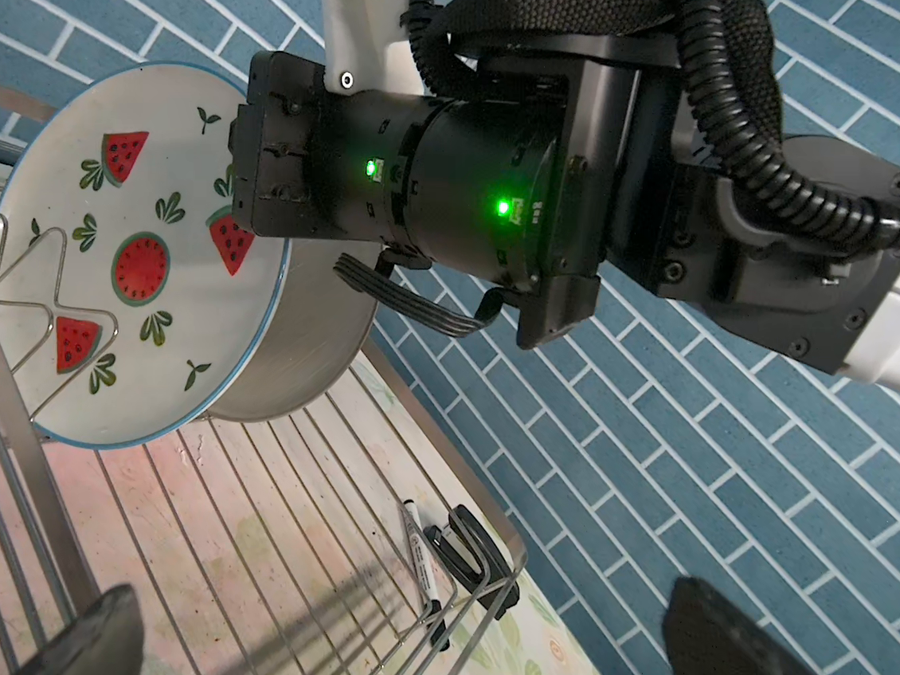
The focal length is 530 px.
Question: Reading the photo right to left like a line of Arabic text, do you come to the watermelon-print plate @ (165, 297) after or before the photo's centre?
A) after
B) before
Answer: A

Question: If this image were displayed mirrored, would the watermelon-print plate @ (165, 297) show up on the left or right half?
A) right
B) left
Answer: A

